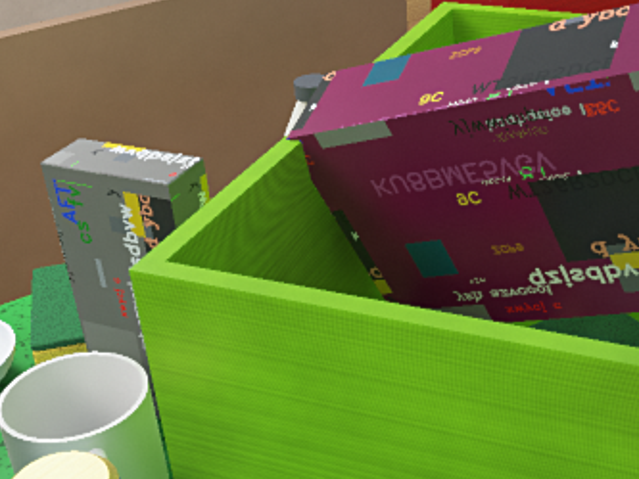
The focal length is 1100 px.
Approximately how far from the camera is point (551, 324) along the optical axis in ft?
2.444

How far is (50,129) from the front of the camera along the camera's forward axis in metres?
1.151

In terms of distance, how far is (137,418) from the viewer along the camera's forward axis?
0.654m

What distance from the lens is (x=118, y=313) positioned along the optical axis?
73.0 cm

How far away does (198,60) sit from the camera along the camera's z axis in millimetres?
1210

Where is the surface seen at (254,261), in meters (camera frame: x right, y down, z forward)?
(-0.034, 0.012, 0.585)

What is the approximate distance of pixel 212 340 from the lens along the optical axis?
19.83 inches

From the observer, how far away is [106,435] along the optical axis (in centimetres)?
63.9

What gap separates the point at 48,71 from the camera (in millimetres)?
1127

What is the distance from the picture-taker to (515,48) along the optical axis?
571 millimetres
